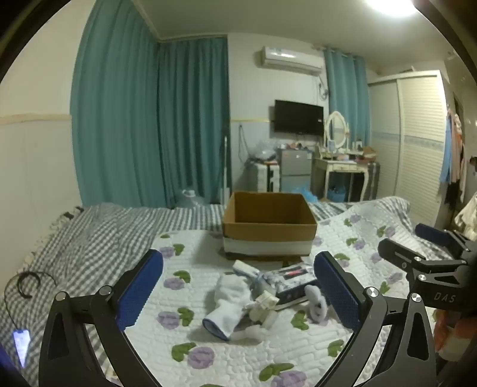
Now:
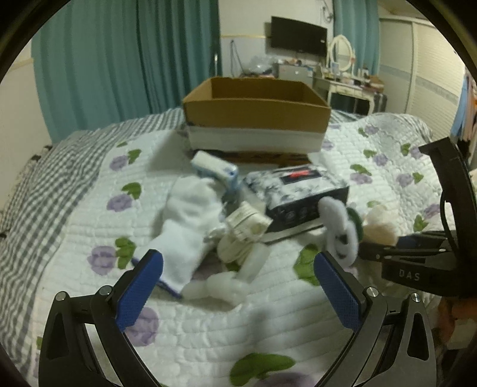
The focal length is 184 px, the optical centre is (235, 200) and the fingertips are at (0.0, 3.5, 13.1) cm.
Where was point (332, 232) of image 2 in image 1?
[313, 302]
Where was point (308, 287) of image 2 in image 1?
[299, 331]
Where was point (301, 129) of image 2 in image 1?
[298, 240]
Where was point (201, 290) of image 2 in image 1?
[241, 335]
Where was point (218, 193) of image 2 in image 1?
[248, 284]
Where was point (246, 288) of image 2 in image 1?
[267, 332]
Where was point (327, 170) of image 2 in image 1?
[312, 267]
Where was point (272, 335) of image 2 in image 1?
[281, 354]
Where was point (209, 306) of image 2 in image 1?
[245, 344]
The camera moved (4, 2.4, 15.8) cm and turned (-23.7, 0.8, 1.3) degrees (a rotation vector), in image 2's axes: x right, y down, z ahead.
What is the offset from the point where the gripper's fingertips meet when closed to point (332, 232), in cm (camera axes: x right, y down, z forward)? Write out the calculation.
Same point in image 1: (313, 302)
Lens distortion: too large to triangulate
Depth ≈ 16.1 cm
Right of the camera ≈ 9.5 cm
Down from the camera ≈ 3.1 cm
Offset = (right, down, depth) − fingertips = (9.5, 3.1, 16.1) − (0.0, 3.5, 13.1) = (9.5, -0.4, 3.0) cm
Between the fingers? no
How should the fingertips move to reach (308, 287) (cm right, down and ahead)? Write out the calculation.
Same point in image 1: (299, 331)
Lens distortion: too large to triangulate
Depth ≈ 14.0 cm
Right of the camera ≈ 6.3 cm
Down from the camera ≈ 7.6 cm
Offset = (right, down, depth) − fingertips = (6.3, 7.6, 14.0) − (0.0, 3.5, 13.1) = (6.3, 4.1, 0.9) cm
Between the fingers? no
